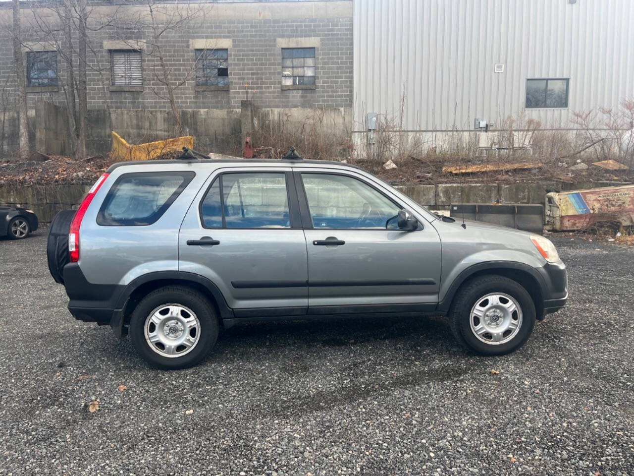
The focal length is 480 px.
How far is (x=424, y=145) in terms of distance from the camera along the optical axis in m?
16.8

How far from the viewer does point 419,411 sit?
3408 mm

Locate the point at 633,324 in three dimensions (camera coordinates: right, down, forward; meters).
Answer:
(3.43, 0.94, 5.17)

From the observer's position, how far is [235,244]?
13.4ft

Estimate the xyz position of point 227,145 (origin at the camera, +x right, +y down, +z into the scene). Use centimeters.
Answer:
(-340, -349, 1802)

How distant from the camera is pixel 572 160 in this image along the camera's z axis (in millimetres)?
14805

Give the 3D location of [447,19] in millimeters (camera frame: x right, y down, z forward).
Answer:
(4994, -8349, 18250)

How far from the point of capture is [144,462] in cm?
286

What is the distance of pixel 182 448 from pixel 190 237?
172 cm

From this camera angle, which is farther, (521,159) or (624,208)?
(521,159)

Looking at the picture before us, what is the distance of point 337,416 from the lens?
336cm

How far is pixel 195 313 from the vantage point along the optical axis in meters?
4.07

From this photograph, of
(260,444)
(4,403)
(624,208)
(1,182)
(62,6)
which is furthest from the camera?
(62,6)

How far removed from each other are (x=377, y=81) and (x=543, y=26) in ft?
21.7

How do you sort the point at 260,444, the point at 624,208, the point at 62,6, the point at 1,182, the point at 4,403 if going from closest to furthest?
the point at 260,444, the point at 4,403, the point at 624,208, the point at 1,182, the point at 62,6

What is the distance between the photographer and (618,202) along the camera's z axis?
36.4 feet

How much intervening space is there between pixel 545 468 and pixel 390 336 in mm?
2252

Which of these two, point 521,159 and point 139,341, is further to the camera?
point 521,159

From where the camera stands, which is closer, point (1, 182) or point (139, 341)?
point (139, 341)

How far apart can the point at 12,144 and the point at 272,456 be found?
20.0 meters

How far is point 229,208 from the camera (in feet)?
13.9

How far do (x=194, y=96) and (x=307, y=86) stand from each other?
4.49 m

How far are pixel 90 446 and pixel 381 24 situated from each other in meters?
18.4
